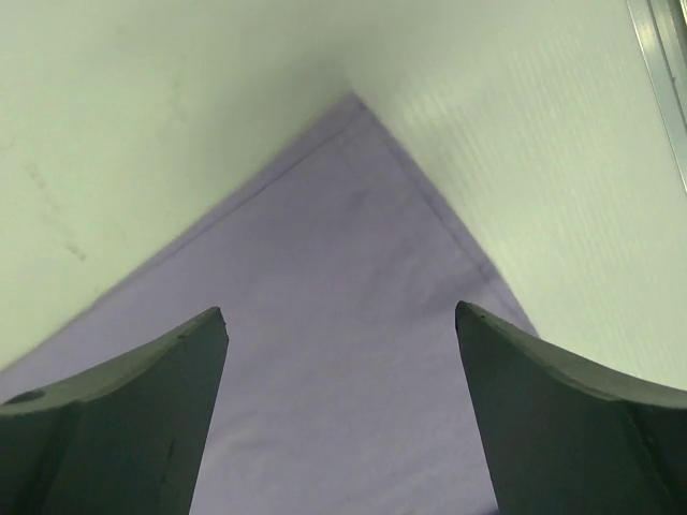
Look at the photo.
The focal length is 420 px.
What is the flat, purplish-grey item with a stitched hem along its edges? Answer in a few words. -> A piece of cloth
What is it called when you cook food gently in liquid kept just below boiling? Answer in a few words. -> Simmering
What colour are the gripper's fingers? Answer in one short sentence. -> The gripper's fingers are dark grey.
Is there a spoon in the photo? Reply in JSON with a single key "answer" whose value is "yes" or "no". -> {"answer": "no"}
What's the fingertip-to-target distance if the target is the metal rail located at (660, 64), in centimeters? -> 18.3 centimetres.
